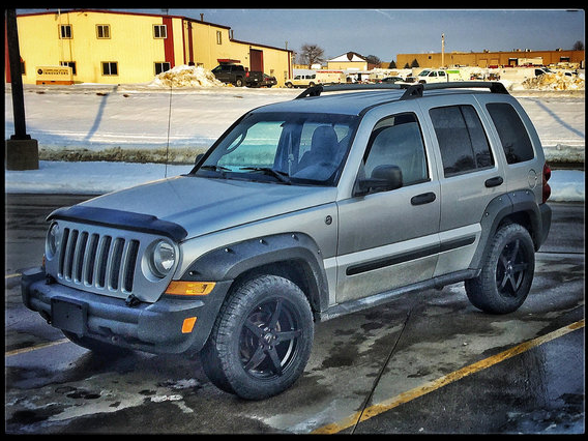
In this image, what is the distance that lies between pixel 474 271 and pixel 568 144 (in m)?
5.46

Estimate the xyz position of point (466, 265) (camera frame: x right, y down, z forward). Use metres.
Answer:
(1.37, 0.36, 6.62)

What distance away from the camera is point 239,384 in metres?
5.05

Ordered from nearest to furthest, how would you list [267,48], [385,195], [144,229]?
[144,229]
[385,195]
[267,48]

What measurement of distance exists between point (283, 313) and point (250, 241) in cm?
55

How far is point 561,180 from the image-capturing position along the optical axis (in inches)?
528

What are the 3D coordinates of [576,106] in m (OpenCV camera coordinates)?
(3.02, -1.23, 8.94)

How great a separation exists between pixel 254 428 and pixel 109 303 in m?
1.13

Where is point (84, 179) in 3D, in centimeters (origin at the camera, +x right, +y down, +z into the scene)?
(-375, -73, 1494)

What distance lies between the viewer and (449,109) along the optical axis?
662 centimetres

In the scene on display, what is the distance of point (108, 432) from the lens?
479 cm

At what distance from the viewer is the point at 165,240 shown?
16.1 feet

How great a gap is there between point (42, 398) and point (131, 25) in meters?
3.14

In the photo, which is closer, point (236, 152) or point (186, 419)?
point (186, 419)

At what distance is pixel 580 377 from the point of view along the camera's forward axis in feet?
18.2

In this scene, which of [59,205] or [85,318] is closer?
[85,318]

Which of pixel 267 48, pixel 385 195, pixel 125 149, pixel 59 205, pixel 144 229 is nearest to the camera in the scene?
pixel 144 229

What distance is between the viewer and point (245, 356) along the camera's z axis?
519 cm

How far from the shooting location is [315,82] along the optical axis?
7.70 m

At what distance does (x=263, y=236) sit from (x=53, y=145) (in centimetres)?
1186

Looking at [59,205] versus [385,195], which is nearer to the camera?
[385,195]

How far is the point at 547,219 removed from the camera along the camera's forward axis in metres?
7.26

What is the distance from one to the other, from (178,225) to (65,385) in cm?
148
